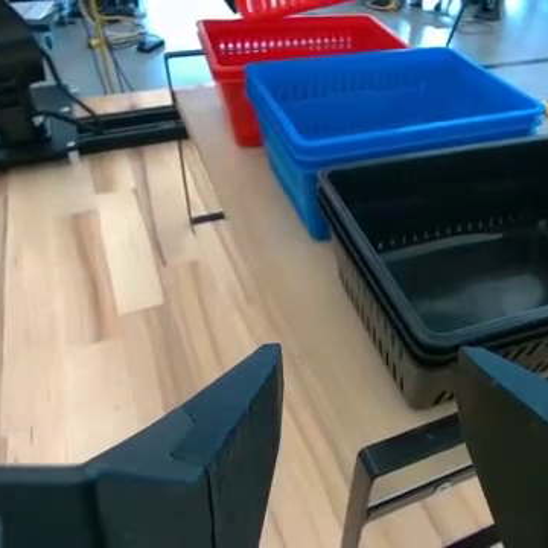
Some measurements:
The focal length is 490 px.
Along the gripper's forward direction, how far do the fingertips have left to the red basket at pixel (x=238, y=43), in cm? 36.8 cm
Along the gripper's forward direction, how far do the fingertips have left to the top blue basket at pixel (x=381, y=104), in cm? 28.5 cm
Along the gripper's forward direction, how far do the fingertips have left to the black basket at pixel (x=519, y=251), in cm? 17.0 cm
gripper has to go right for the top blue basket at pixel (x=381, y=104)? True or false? true
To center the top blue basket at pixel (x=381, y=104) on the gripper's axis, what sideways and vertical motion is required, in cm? right 2.7 cm; up 4.7 cm
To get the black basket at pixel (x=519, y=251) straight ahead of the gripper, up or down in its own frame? down
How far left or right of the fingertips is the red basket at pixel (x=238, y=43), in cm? left 9.0 cm
